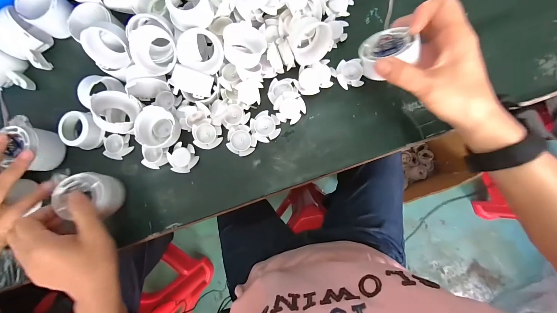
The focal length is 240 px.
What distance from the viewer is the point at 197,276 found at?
0.938 m

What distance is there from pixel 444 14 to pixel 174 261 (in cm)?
98.9

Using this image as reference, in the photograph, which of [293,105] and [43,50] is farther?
[43,50]

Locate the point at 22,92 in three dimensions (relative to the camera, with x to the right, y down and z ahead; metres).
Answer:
(-0.381, -0.096, 0.356)

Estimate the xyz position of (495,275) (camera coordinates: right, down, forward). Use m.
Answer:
(0.886, 0.485, 0.974)

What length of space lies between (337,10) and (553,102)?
23.88 inches

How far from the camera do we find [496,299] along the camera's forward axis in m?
0.942

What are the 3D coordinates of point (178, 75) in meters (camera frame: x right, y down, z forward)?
(-0.123, -0.099, 0.293)

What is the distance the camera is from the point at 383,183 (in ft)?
1.681

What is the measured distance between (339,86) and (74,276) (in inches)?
14.88

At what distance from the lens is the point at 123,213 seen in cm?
34.8

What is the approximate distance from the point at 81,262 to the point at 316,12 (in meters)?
0.403

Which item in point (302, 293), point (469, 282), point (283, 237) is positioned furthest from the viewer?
point (469, 282)

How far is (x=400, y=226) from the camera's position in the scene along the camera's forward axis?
0.506m

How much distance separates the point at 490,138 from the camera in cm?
22.7

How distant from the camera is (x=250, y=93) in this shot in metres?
0.325

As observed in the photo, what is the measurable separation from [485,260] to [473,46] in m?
1.184

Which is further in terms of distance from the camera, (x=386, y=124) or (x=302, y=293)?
(x=386, y=124)

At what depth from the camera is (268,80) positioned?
34.1cm

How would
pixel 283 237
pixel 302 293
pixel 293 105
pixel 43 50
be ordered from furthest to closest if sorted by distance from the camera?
pixel 283 237 > pixel 43 50 > pixel 293 105 > pixel 302 293

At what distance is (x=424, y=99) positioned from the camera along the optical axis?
22.4 centimetres

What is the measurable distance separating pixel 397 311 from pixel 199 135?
0.294 meters
